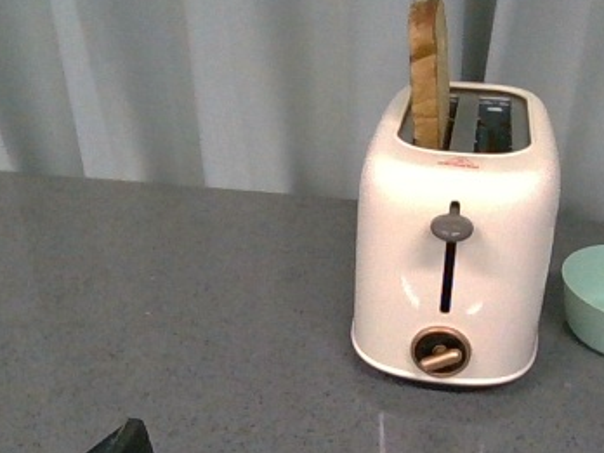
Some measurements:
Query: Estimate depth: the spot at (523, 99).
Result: 21.7 inches or so.
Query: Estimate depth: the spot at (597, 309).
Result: 18.9 inches or so.
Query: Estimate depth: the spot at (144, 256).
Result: 26.5 inches or so.
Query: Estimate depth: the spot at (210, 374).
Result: 19.7 inches or so.
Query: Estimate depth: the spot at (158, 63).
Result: 30.7 inches or so.
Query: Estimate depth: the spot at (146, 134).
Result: 32.2 inches or so.
